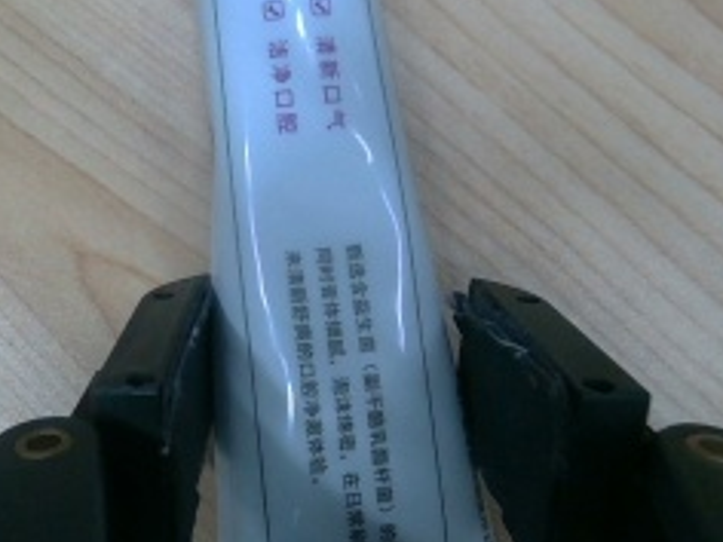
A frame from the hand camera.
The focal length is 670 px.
### how far away is the spot at x=617, y=417 from the camera in this shot
Approx. 7.1 cm.

### Which of the tube located at x=314, y=243 and the spot at x=709, y=182 is the camera farther from?
The spot at x=709, y=182.

### What is the distance between the camera and the spot at x=332, y=65?
Approx. 9.0 cm.

